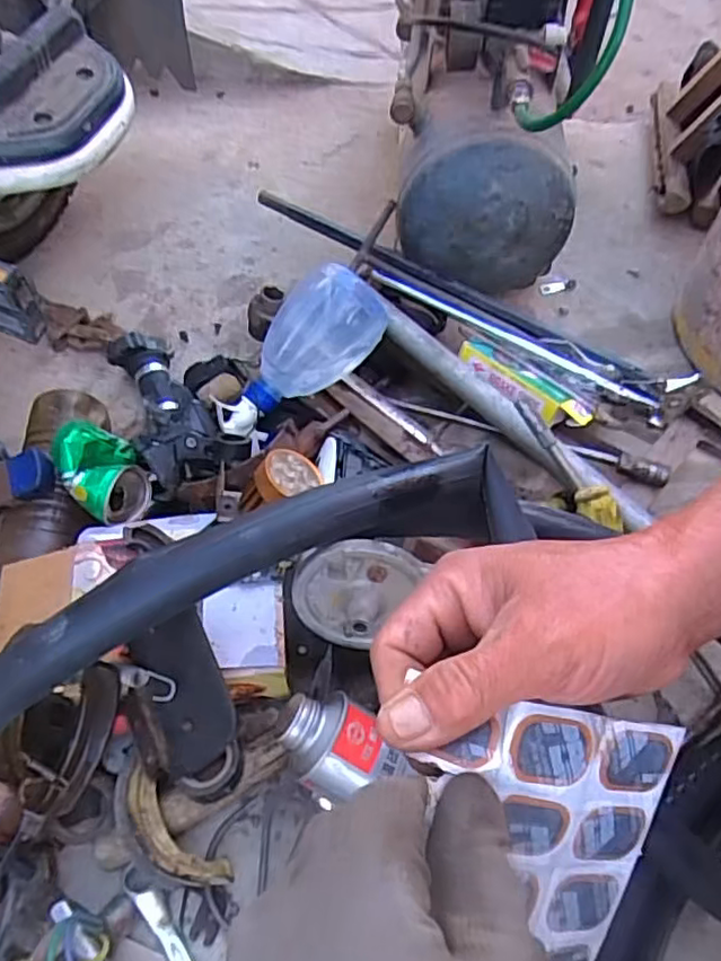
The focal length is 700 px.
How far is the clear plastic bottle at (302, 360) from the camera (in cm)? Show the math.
Endpoints: (368, 282), (221, 430)
Actual size ≈ 19.0 cm
Size in the image = √((368 - 221)² + (430 - 282)²) = 209 px
Depth = focal length × actual size / size in the image = 700 × 19.0 / 209 = 63.6 cm
